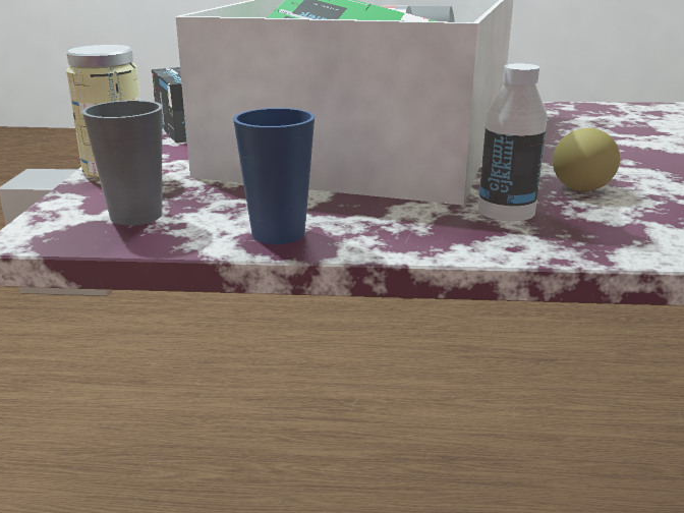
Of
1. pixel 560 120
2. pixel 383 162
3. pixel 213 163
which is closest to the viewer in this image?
pixel 383 162

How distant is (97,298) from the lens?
224.2 cm

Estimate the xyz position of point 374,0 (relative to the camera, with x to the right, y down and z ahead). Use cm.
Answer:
(4.6, -37.2, 102.6)

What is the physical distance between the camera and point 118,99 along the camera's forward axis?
0.73 meters

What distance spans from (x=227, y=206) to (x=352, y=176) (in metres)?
0.13

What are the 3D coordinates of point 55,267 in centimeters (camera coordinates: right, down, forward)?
(-24.2, 0.9, 58.4)

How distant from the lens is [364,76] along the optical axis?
67.2cm

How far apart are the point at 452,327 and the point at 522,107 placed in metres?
1.52

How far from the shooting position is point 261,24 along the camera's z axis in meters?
0.68

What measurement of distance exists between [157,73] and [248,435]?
3.162 feet

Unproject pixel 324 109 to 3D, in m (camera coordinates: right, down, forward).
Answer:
(-0.018, -0.146, 0.697)

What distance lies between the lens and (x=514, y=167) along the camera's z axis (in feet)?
2.08

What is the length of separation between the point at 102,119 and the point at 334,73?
22.3cm

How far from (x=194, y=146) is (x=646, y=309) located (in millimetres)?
1829

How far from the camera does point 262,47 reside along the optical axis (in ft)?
2.26

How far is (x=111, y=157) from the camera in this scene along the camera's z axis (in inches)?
24.10

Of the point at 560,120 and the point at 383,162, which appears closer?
the point at 383,162

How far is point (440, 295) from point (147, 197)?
280 millimetres

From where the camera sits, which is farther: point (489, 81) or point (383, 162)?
point (489, 81)

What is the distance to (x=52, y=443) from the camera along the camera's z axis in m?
1.60

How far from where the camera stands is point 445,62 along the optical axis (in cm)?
64.5

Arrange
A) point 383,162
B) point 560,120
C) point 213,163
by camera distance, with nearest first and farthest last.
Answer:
point 383,162 → point 213,163 → point 560,120
